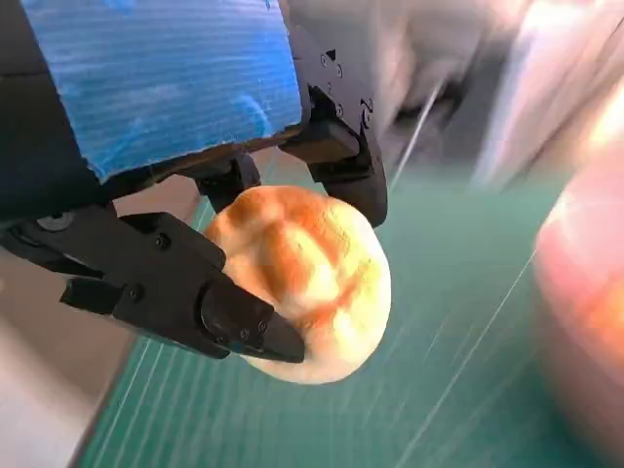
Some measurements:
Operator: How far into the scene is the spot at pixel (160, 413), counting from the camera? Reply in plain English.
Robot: The distance between the lens and the spot at pixel (160, 413) is 22.8 cm.
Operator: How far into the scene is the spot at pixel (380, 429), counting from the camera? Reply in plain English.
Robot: The distance between the lens and the spot at pixel (380, 429) is 22.5 cm.
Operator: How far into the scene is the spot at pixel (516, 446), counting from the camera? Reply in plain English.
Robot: The distance between the lens and the spot at pixel (516, 446) is 22.0 cm.
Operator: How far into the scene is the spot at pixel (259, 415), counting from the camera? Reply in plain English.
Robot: The distance between the lens and the spot at pixel (259, 415) is 23.0 cm.
